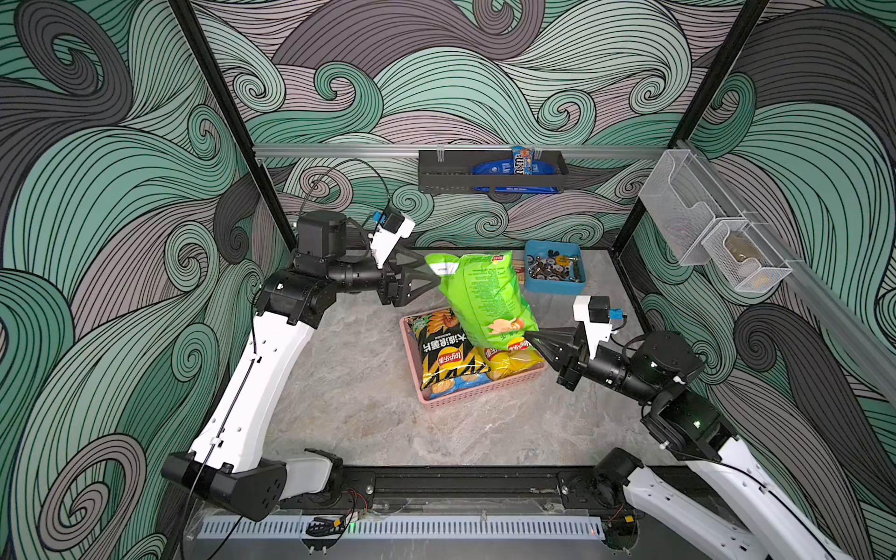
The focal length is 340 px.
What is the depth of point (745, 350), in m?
0.762
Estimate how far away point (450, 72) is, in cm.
83.2
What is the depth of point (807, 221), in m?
0.627
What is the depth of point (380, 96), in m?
0.877
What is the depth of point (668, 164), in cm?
85.9
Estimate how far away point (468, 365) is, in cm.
81.0
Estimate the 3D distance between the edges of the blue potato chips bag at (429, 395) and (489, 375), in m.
0.161
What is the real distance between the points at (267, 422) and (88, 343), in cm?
37.3
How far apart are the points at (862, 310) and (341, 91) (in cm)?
112.1
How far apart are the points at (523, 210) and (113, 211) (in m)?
1.033
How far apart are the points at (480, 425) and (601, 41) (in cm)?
95.5
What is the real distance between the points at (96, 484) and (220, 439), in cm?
39.1
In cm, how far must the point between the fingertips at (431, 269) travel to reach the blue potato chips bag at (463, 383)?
38.8
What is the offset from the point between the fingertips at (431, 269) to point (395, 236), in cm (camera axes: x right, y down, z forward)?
-5.4, -5.0, -8.1
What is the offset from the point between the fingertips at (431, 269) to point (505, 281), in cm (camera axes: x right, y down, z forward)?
11.4, 2.0, -10.0
